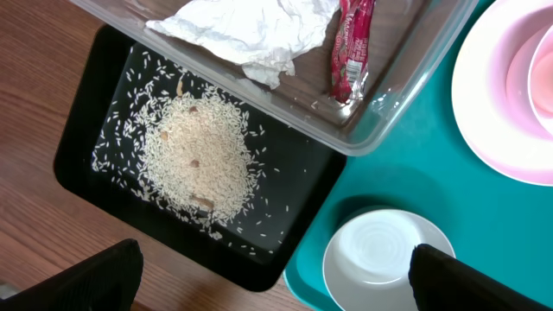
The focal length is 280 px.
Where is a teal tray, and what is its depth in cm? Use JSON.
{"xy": [423, 175], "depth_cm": 29.1}
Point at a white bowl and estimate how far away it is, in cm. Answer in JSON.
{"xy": [373, 243], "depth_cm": 30.4}
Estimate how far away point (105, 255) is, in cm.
7.7
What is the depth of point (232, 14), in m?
0.23
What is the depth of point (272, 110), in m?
0.22
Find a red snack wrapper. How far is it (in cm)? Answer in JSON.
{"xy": [350, 52], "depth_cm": 24.0}
